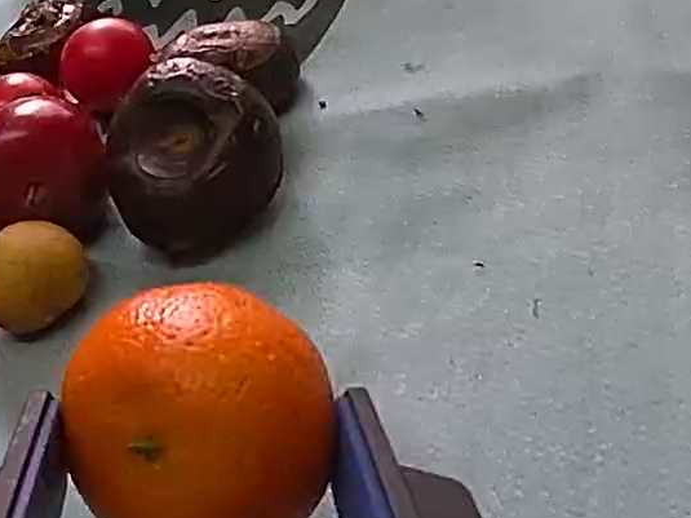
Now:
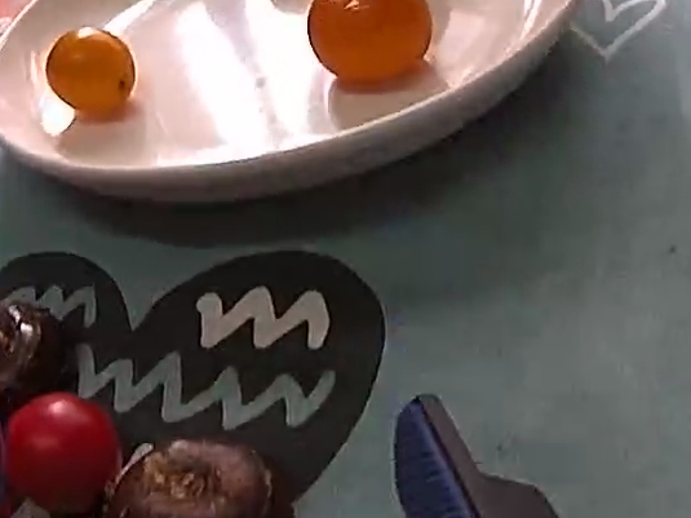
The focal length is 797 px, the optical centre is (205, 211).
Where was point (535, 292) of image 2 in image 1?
out of view
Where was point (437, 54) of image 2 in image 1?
out of view
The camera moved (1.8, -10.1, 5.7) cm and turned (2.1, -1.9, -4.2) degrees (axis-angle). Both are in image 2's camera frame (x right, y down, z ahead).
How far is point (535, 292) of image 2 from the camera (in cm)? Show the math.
Same point in image 1: out of view, so can't triangulate
Estimated depth: about 19.4 cm
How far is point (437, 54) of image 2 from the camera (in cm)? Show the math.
Same point in image 1: out of view, so can't triangulate
Estimated depth: about 28.1 cm
